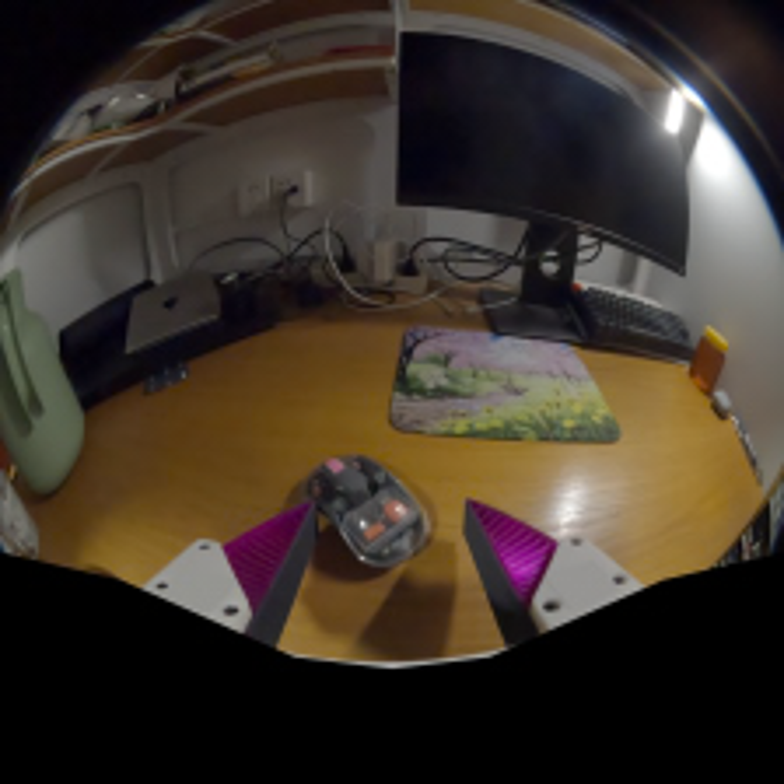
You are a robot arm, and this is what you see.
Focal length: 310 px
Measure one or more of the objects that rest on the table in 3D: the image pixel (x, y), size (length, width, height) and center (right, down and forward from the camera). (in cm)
- transparent computer mouse: [376, 516]; [8.9, 5.4, 3.0]; [-1.7, 8.3, 20.2] cm

